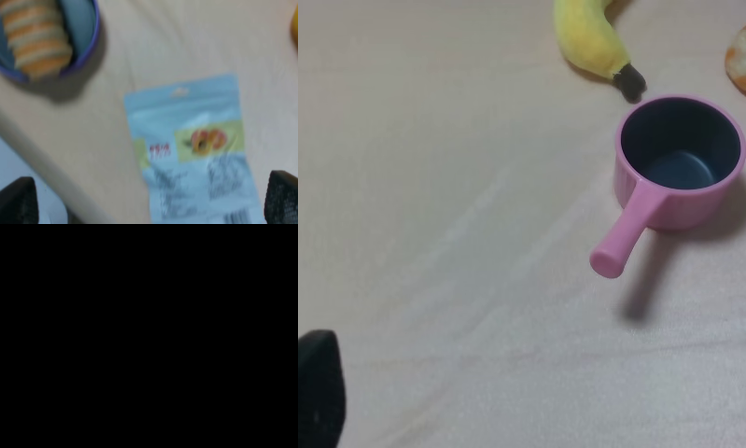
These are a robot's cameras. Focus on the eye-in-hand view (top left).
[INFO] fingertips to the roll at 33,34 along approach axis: 21 cm
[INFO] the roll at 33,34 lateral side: Left
